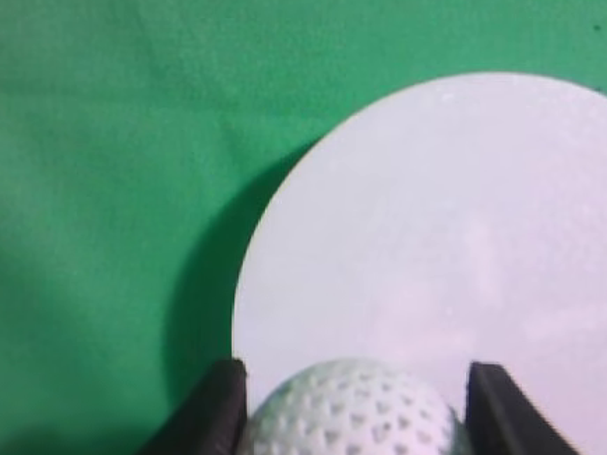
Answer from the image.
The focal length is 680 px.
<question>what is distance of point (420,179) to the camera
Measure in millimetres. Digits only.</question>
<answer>163</answer>
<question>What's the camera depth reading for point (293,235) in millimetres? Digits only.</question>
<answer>165</answer>
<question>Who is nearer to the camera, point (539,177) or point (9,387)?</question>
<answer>point (539,177)</answer>
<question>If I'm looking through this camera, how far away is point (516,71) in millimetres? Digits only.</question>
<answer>169</answer>
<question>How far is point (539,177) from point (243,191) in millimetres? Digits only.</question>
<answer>74</answer>
